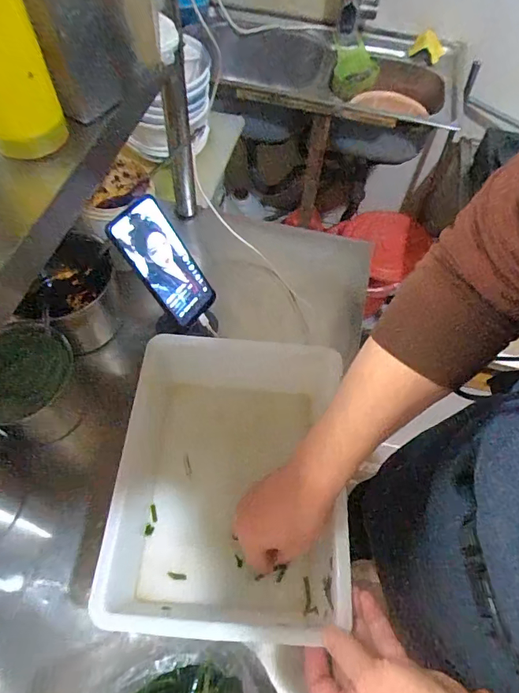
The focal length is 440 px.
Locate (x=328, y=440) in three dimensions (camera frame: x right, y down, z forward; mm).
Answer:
(62, 85, 400)

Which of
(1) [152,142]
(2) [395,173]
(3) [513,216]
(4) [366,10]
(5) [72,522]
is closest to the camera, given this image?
(3) [513,216]

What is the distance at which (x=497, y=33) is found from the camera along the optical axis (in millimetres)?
1167

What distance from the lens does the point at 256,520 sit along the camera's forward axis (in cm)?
40.8

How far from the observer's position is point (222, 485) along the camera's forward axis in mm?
573

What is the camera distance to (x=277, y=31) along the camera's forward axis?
1.241m

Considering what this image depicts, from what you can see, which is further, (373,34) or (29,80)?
(373,34)

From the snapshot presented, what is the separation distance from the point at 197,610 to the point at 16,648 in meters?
0.254

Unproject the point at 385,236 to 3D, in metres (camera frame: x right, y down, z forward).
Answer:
(0.447, -0.391, 1.571)

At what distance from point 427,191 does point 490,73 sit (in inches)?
14.40

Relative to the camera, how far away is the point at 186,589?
482mm

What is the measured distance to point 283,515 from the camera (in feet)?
1.331

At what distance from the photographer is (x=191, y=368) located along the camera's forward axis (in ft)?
1.922

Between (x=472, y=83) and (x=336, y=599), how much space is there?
4.429 ft

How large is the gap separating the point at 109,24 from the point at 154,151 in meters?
0.558

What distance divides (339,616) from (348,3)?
1.319 meters

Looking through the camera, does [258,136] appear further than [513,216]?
Yes

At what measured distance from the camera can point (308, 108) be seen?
1047 mm

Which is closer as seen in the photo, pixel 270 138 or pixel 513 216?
pixel 513 216

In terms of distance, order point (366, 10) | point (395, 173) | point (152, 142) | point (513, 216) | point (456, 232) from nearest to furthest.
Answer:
1. point (513, 216)
2. point (456, 232)
3. point (152, 142)
4. point (366, 10)
5. point (395, 173)

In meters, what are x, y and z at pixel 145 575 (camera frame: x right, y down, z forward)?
(-0.124, 0.249, 0.480)

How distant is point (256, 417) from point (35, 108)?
16.80 inches

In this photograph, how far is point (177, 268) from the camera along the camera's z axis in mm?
576
